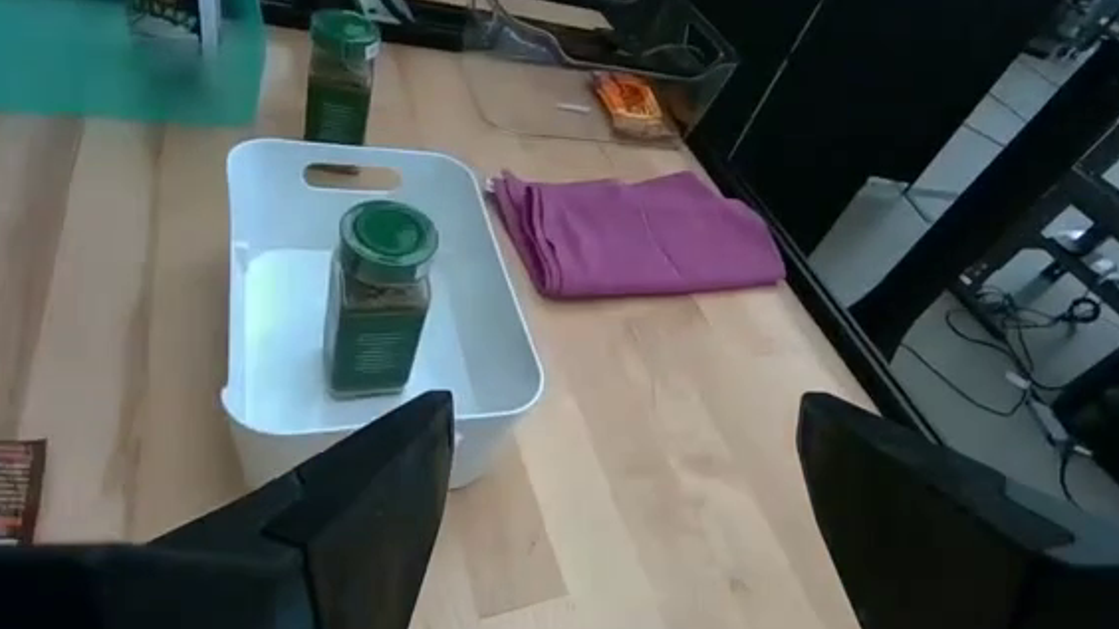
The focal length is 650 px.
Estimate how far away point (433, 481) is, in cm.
9.4
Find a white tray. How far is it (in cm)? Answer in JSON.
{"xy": [475, 358], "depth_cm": 38.7}
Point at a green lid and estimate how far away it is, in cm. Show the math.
Position in the image: (387, 229)
Edges: (342, 242), (437, 242)
Size in pixels = 437 - 342 = 95 px
True size ≈ 4.2 cm
Depth = focal length · true size / size in pixels = 650 · 4.2 / 95 = 28.7 cm
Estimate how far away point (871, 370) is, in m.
0.51
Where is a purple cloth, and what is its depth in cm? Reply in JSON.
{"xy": [612, 239], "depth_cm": 51.6}
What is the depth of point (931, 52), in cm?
169.8
